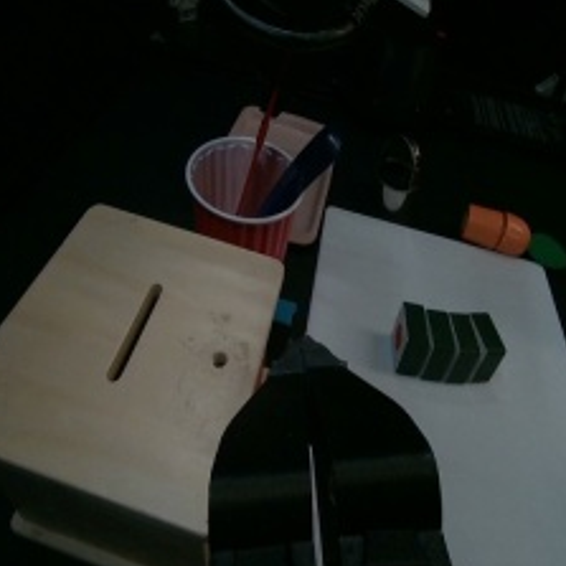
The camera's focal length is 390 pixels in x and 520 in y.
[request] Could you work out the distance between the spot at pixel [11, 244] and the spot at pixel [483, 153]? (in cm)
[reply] 66.5
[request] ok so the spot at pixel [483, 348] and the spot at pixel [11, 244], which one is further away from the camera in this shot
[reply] spot at pixel [11, 244]
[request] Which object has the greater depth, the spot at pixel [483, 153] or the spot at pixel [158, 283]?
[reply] spot at pixel [483, 153]
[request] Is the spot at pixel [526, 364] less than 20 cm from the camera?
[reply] No
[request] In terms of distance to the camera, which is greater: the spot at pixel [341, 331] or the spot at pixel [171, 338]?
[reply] spot at pixel [341, 331]
